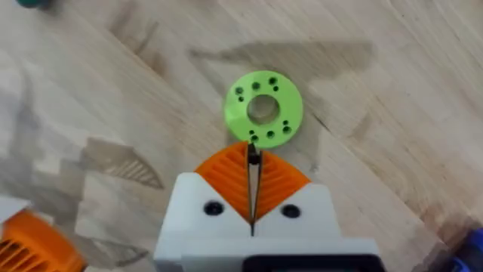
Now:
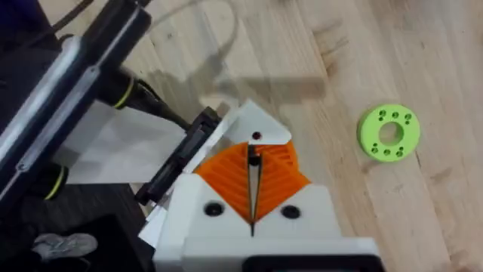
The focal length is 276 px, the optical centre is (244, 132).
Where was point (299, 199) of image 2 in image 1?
on the gripper
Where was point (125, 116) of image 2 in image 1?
out of view
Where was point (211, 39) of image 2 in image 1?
[7, 96]
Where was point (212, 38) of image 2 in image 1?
[8, 95]
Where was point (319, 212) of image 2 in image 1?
on the gripper
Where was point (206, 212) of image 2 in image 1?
on the gripper
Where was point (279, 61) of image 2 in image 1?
[95, 85]
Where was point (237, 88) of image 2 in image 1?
[67, 137]
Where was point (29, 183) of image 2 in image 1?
moved
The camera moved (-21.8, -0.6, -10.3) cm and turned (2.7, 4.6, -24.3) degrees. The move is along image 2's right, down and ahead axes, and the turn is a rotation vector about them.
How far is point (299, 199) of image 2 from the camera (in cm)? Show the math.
Same point in image 1: it moves with the camera, so can't triangulate
Estimated depth ≈ 14.6 cm
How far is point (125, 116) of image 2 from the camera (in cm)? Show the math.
Same point in image 1: out of view, so can't triangulate
Estimated depth ≈ 17.7 cm
